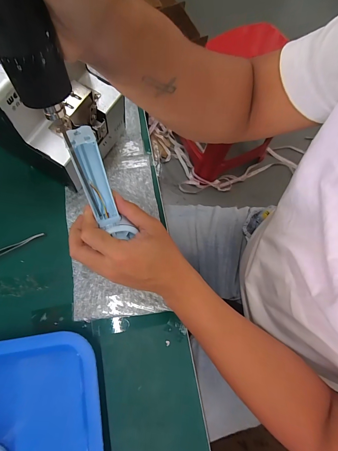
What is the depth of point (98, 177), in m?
0.24
